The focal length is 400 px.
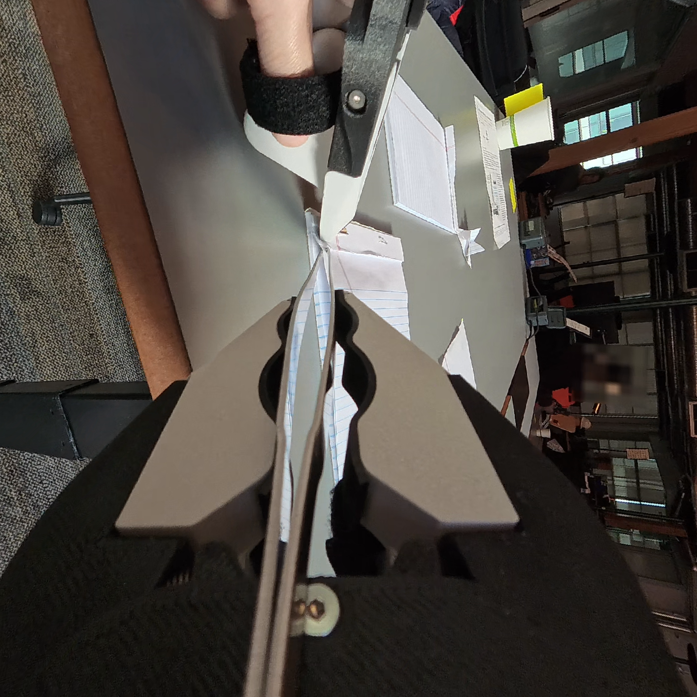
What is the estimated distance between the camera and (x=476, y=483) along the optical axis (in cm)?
7.3

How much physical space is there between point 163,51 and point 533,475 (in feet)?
0.625

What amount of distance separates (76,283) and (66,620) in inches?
49.41

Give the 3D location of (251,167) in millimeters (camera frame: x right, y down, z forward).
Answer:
(-47, -89, 188)

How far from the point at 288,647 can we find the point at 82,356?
124.7cm

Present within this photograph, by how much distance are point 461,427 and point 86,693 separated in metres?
0.069

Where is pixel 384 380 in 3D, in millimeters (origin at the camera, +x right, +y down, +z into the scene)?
(9, 7, 95)

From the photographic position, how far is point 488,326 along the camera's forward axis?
664mm

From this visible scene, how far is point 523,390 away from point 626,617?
957mm

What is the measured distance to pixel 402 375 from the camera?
9.7cm

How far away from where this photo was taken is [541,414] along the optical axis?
4077mm

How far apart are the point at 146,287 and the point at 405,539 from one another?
0.133m

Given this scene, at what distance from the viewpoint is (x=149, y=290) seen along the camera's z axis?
0.150 m

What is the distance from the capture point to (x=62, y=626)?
51 mm

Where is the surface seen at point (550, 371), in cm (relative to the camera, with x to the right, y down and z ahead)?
(171.1, 17.7, 350.0)

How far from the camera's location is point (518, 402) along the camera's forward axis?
86.2 centimetres

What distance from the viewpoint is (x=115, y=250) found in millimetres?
153

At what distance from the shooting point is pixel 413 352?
0.344ft
